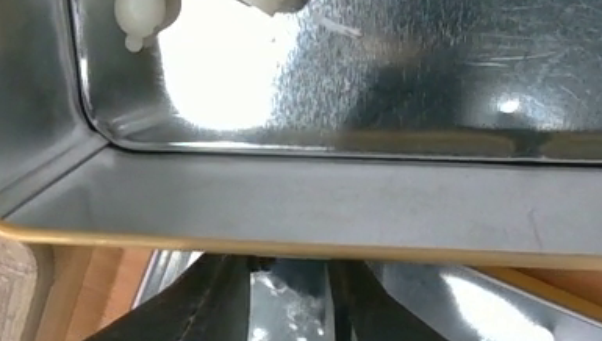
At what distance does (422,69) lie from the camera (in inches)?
5.38

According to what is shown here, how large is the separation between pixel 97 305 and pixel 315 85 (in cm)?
7.8

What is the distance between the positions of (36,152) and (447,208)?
0.257 feet

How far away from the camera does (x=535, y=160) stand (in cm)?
14.0

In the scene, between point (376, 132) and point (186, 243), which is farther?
point (376, 132)

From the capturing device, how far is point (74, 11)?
14.0cm

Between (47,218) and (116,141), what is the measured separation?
33 mm

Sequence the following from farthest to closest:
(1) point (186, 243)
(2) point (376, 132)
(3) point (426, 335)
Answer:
(2) point (376, 132), (1) point (186, 243), (3) point (426, 335)

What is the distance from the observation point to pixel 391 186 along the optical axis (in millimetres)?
134

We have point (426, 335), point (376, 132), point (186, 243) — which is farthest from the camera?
point (376, 132)

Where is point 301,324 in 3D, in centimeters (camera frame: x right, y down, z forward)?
(0.0, 3.6, 15.9)

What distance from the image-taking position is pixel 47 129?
5.20 inches

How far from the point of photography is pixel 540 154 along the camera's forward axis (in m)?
0.139

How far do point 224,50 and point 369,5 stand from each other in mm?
31

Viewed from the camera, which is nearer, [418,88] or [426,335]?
[426,335]

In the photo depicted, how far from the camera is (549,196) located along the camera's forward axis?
13.0 centimetres

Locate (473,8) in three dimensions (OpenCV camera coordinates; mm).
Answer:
(34, -32, 132)

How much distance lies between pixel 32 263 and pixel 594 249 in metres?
0.107

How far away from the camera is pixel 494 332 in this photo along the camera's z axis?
15.1cm

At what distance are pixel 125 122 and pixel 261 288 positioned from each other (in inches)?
1.93

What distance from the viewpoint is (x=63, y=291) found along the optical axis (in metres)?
0.150

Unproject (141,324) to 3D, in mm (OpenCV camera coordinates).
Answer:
(-22, 22, 95)

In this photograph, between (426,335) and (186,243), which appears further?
(186,243)
